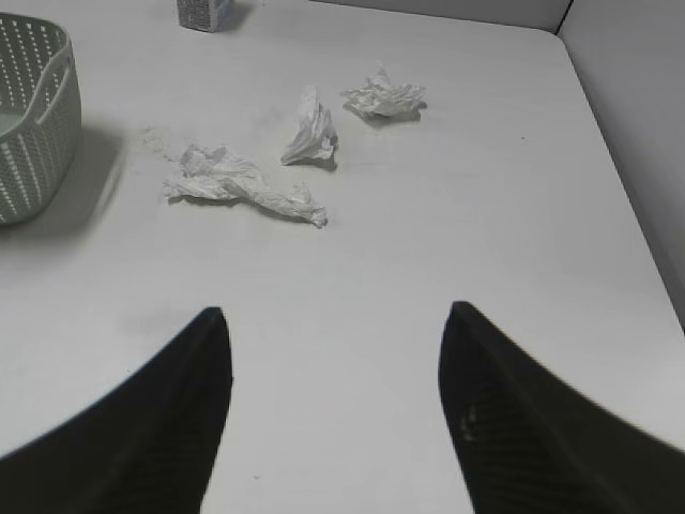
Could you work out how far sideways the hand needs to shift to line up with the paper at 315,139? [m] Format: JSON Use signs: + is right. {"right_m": -0.015}
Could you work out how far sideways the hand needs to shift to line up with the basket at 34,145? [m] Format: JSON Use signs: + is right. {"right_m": -0.198}
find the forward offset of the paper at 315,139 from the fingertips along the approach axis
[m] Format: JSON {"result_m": 0.348}
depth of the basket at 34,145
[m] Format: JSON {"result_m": 0.353}
